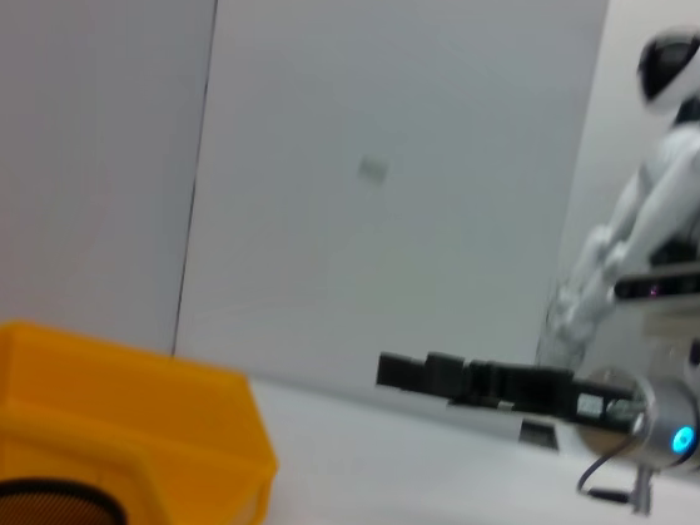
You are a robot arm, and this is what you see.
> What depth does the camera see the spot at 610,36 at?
Estimated at 255 centimeters.
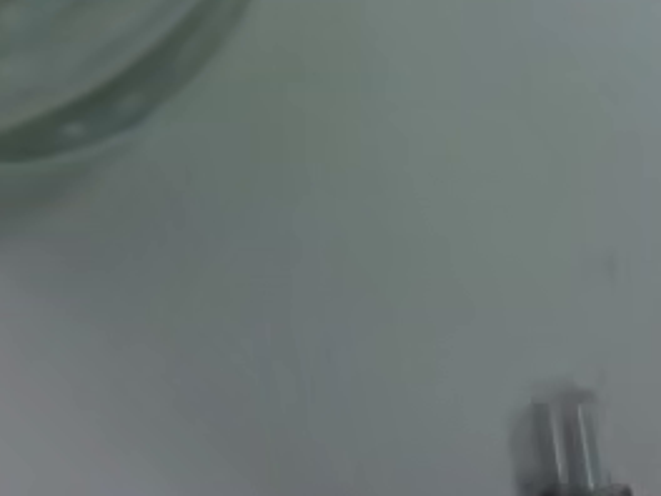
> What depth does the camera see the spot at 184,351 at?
Estimated at 19 centimeters.
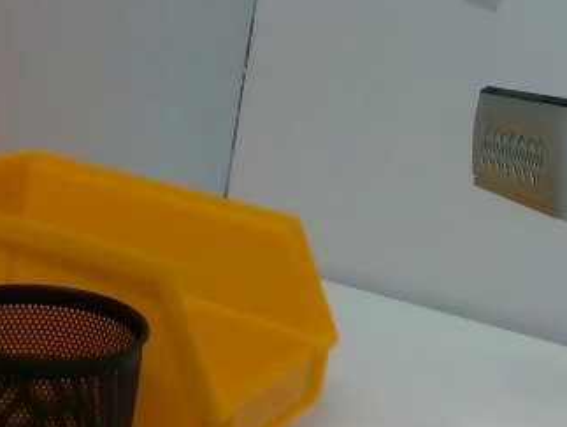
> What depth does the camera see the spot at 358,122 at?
Estimated at 91 centimeters.
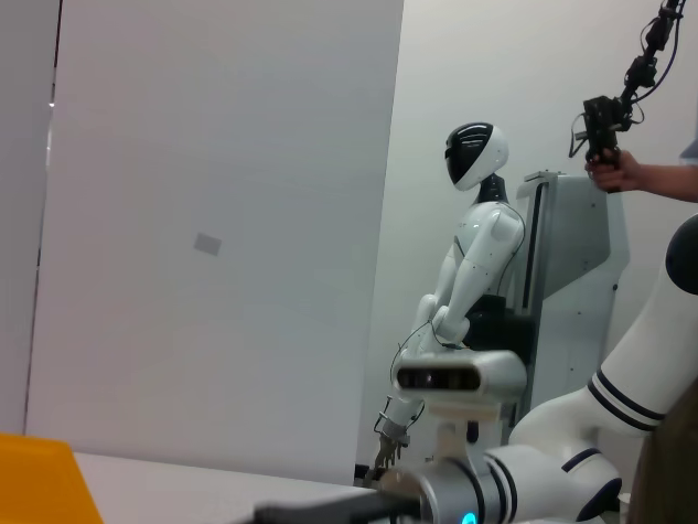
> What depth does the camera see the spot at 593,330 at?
Estimated at 201 centimeters.
